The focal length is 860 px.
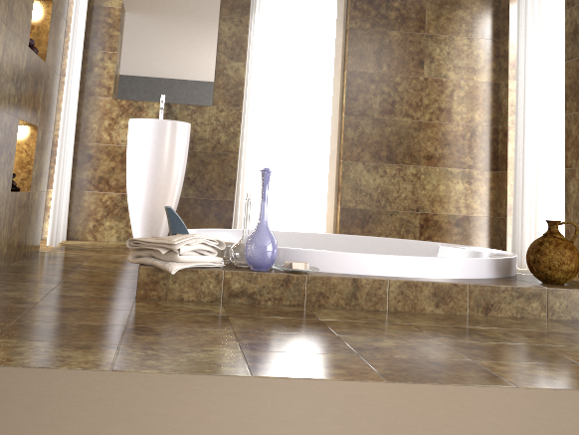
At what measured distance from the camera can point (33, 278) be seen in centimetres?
393

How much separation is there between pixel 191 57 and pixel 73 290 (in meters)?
3.39

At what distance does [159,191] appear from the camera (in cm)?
625

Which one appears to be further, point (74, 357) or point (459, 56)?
point (459, 56)

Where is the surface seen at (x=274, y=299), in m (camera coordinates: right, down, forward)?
(-0.06, 0.31, 3.56)

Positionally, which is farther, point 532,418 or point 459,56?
point 459,56

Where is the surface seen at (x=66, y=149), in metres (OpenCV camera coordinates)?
(-1.45, -0.44, 5.63)

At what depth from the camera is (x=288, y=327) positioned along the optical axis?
9.84ft

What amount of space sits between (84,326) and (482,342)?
1.28 meters

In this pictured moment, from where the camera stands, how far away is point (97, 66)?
21.5 feet

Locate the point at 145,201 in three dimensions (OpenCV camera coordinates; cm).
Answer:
(-102, -12, 625)

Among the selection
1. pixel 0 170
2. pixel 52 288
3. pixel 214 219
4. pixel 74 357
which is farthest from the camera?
pixel 214 219

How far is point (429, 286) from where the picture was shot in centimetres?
364

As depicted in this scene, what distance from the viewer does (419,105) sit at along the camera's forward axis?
271 inches

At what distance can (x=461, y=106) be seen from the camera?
22.8 feet

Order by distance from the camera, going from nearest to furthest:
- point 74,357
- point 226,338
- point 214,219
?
point 74,357, point 226,338, point 214,219

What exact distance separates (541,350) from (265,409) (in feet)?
4.26

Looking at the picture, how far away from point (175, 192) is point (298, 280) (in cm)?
293

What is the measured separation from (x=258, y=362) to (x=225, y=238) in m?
2.77

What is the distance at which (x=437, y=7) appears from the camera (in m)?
6.89

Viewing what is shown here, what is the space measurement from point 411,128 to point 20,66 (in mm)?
3636

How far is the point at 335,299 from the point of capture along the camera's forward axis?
3593 mm
